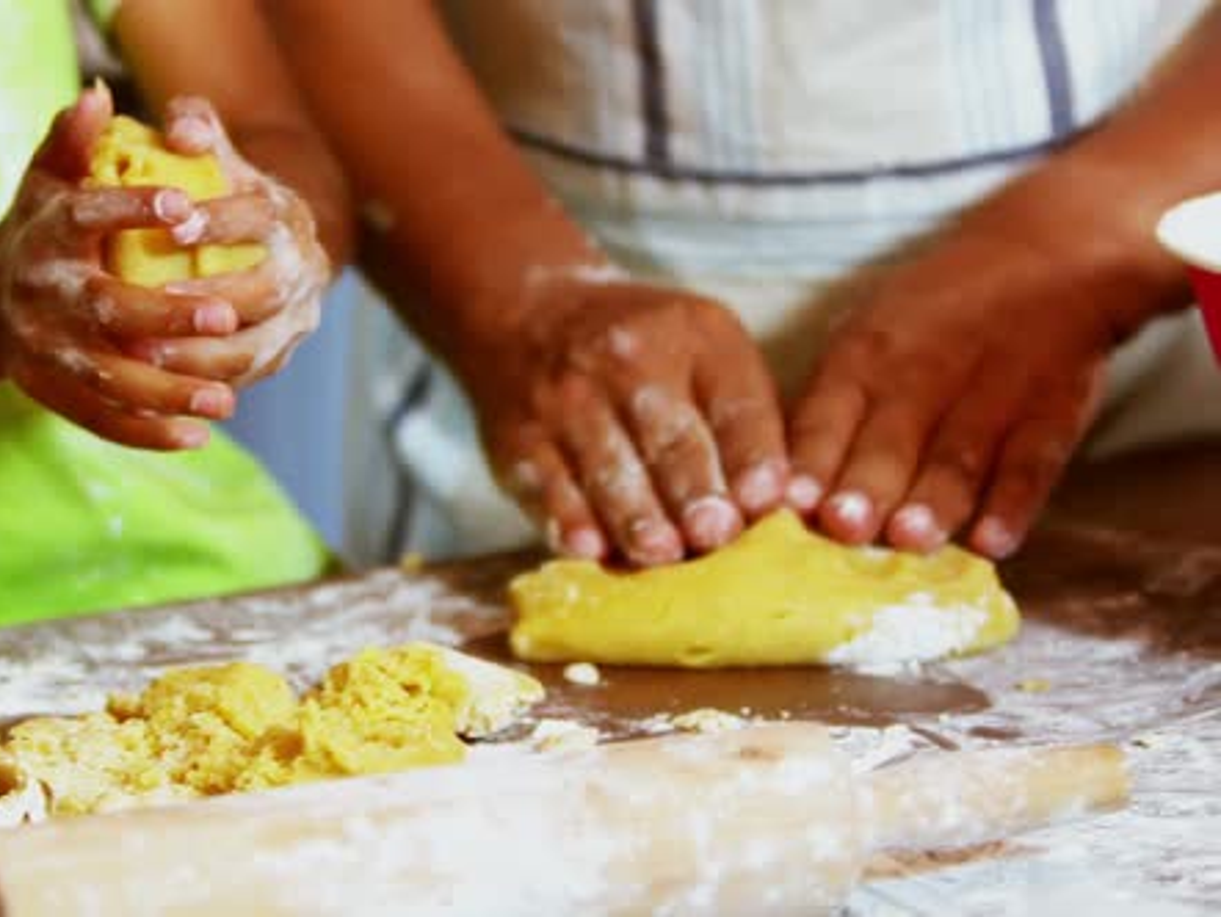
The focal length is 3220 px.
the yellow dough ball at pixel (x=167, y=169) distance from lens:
1.08 meters
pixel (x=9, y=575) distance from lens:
1.28 meters
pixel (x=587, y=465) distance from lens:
1.23 meters
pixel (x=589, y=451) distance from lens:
1.23 meters
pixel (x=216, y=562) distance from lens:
1.31 meters
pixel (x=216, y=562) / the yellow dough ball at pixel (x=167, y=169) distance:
0.26 meters
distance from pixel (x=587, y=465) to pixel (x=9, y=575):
0.24 meters
